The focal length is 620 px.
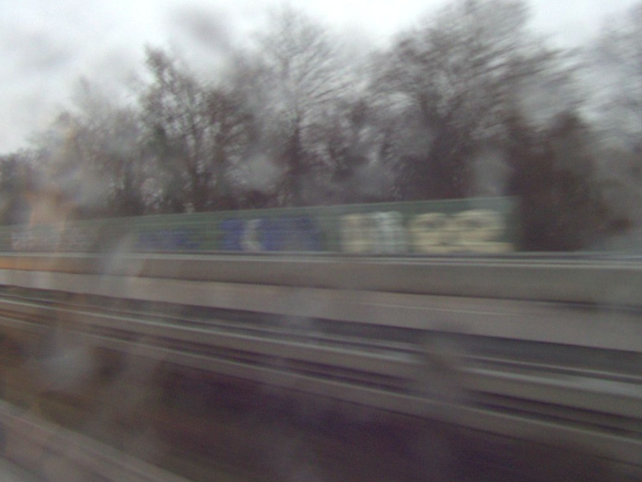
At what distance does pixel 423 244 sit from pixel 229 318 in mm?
13327

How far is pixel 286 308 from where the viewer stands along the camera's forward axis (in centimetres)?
1126

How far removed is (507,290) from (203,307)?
9137 mm

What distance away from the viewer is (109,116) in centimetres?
4140

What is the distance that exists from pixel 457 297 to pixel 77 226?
41710 millimetres

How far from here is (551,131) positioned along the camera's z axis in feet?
77.1

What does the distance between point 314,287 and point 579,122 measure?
2661 centimetres

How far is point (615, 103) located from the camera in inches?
1284

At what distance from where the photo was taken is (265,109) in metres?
35.4

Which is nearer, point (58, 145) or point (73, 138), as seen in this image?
point (73, 138)

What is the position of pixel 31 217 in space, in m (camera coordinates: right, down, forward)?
(-23.35, -1.85, 50.51)

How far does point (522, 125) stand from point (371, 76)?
76.5ft

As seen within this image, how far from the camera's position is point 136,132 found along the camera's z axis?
38.8 m

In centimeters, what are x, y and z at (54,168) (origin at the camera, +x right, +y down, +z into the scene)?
(-1953, -520, 4575)

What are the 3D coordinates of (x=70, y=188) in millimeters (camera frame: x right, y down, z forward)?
(-17659, -3620, 43988)

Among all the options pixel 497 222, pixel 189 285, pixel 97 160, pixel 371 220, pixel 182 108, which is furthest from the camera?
pixel 182 108

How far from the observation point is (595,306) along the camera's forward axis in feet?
9.91

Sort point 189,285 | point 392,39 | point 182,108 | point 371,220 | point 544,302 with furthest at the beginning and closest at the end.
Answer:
point 182,108 > point 371,220 > point 189,285 > point 544,302 > point 392,39

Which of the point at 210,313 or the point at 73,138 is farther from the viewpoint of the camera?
the point at 73,138

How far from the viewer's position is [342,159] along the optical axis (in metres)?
31.1

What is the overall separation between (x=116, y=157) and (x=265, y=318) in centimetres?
3835

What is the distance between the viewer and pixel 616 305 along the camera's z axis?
278 cm

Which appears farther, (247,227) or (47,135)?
(47,135)
